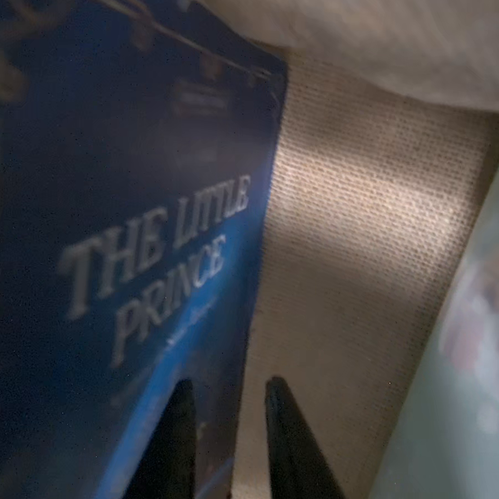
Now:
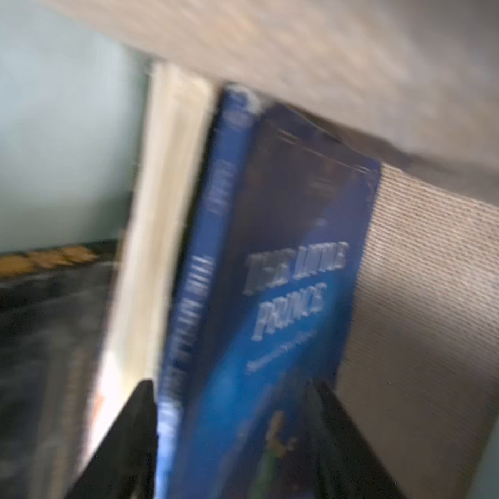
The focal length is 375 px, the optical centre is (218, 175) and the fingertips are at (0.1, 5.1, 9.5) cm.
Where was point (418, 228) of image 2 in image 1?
[334, 146]
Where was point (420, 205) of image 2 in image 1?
[336, 116]
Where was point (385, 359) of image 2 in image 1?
[304, 304]
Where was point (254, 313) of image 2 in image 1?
[106, 331]
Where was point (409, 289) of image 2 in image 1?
[325, 221]
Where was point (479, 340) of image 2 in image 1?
[403, 269]
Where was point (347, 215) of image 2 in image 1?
[246, 139]
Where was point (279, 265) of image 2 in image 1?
[142, 240]
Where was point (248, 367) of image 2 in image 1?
[110, 407]
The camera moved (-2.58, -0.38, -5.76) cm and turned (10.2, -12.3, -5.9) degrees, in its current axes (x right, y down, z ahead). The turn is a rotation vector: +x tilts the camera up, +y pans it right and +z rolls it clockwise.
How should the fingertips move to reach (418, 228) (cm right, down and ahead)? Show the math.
In image 1: (334, 146)
Lens distortion: small
Corrected for the turn = (334, 146) rotated by (-10.2, 12.3, 5.9) degrees = (430, 231)
Disparity in x = 430 - 418 = 12 px
Pixels from centre = 430 - 218 = 212 px
Depth = (focal length * move right - pixels from centre * move ahead) / disparity = (375 * (-2.58) - 212 * (-5.76)) / 12 = (-967.5 - (-1221.12)) / 12 = 253.62 / 12 = 21.1 cm
Right of the camera ~ 11.3 cm
Down from the camera ~ 2.8 cm
Offset = (right, down, depth) - fingertips = (11.3, 2.8, 21.1) - (0.1, 5.1, 9.5) = (11.2, -2.3, 11.6) cm
Between the fingers? no
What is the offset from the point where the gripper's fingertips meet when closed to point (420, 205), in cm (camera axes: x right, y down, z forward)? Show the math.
In image 1: (336, 116)
Lens distortion: small
Corrected for the turn = (336, 116) rotated by (-10.2, 12.3, 5.9) degrees = (433, 199)
Disparity in x = 433 - 420 = 13 px
Pixels from centre = 433 - 218 = 215 px
Depth = (focal length * move right - pixels from centre * move ahead) / disparity = (375 * (-2.58) - 215 * (-5.76)) / 13 = (-967.5 - (-1238.4)) / 13 = 270.9 / 13 = 20.8 cm
Right of the camera = (x - centre x) * depth / focal length = (420 - 218) * 20.8 / 375 = 11.2 cm
Down from the camera = (y - centre y) * depth / focal length = (205 - 175) * 20.8 / 375 = 1.7 cm
Offset = (right, down, depth) - fingertips = (11.2, 1.7, 20.8) - (0.1, 5.1, 9.5) = (11.1, -3.4, 11.3) cm
Between the fingers? no
